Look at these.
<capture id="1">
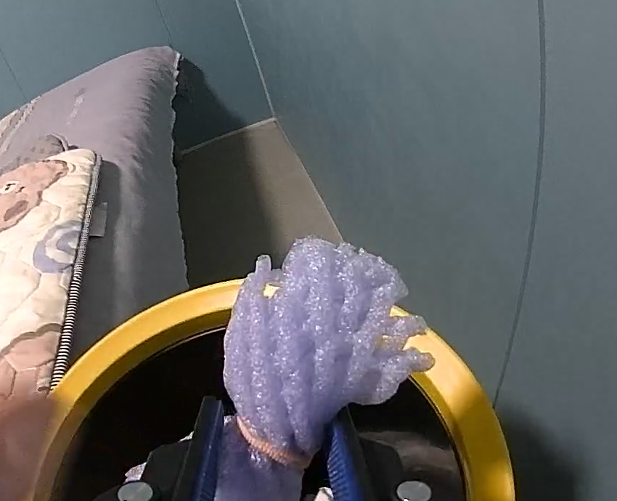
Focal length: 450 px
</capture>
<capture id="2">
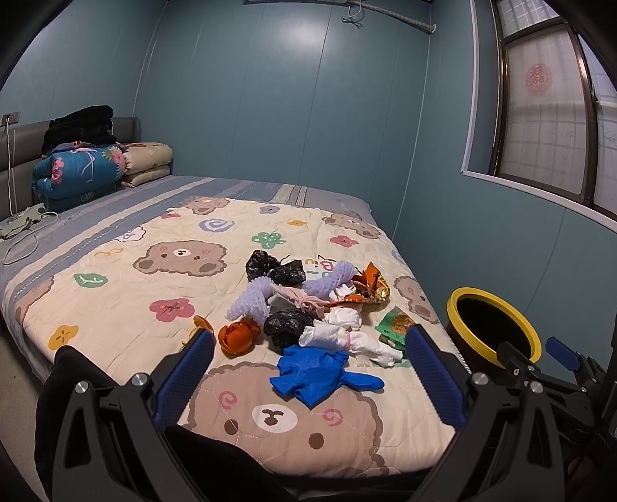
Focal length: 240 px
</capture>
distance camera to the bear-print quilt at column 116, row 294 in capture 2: 33.0 cm
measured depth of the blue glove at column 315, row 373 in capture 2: 25.3 cm
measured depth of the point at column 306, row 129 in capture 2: 165.1 cm
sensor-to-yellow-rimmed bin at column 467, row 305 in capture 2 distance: 48.9 cm
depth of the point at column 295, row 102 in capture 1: 109.6 cm
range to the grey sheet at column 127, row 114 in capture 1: 85.1 cm
